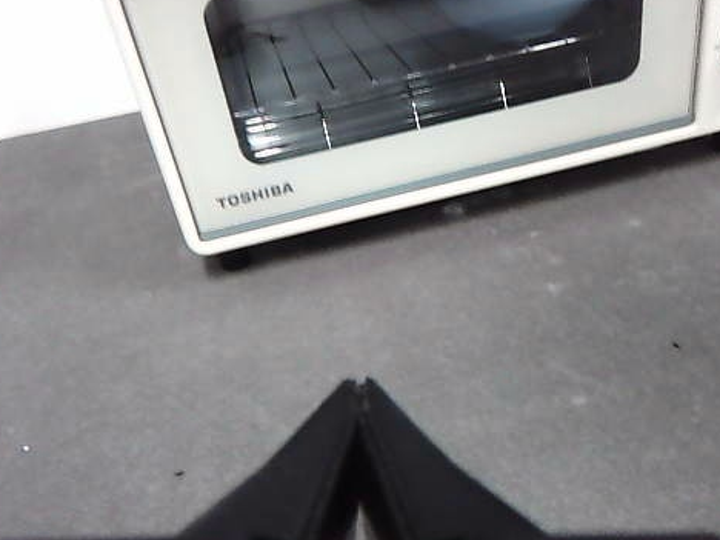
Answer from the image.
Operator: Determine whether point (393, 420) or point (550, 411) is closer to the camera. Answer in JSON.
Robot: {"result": "point (393, 420)"}
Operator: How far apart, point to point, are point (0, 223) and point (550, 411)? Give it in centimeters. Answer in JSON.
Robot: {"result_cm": 42.7}
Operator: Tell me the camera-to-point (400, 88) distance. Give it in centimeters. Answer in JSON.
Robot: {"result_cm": 36.1}
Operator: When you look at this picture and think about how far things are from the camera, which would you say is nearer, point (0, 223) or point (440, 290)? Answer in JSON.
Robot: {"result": "point (440, 290)"}
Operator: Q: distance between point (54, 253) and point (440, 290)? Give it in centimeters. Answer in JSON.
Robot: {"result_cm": 26.8}
